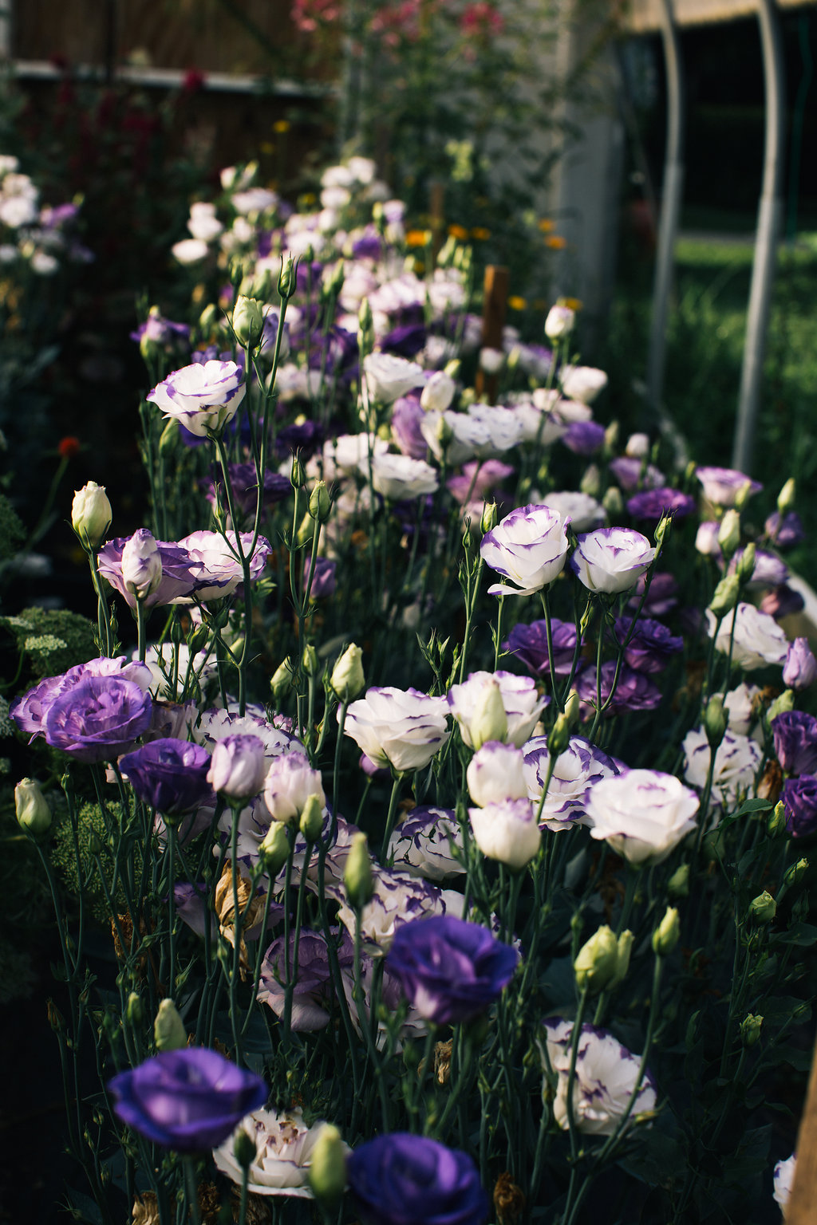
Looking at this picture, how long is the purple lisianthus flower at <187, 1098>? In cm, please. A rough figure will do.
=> About 6 centimeters, I think.
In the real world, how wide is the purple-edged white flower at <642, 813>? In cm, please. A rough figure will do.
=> Around 6 centimeters across.
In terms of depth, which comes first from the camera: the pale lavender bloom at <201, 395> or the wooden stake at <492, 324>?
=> the pale lavender bloom
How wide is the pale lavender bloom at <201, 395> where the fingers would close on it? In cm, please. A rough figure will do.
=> It's about 6 centimeters across.
